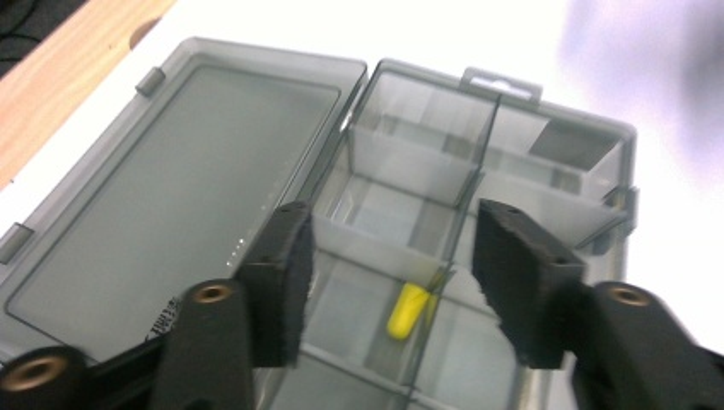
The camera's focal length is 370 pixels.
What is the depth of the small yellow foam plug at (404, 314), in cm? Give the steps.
Real size ≈ 2.6 cm
Endpoints: (393, 337), (419, 285)
Size in pixels = √((419 - 393)² + (337 - 285)²) = 58 px
Distance from the camera = focal length × real size / size in pixels = 370 × 2.6 / 58 = 16.6 cm
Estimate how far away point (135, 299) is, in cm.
18.2
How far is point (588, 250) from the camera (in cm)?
18.7
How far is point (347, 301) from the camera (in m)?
0.182
